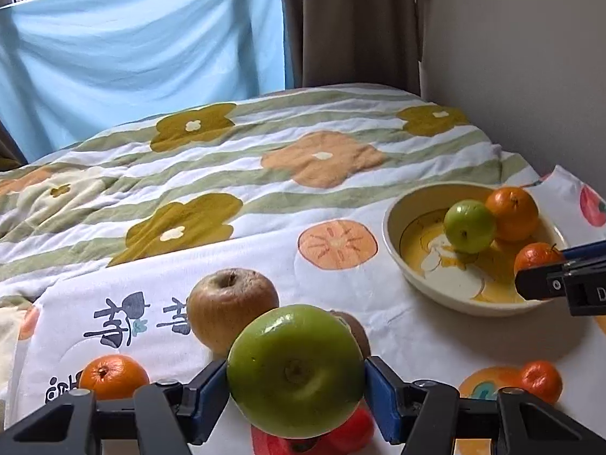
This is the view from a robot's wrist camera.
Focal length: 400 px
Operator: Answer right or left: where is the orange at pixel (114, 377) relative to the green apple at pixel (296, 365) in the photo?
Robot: left
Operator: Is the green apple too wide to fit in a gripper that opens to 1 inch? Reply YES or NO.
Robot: YES
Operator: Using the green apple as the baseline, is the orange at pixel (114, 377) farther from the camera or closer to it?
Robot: farther
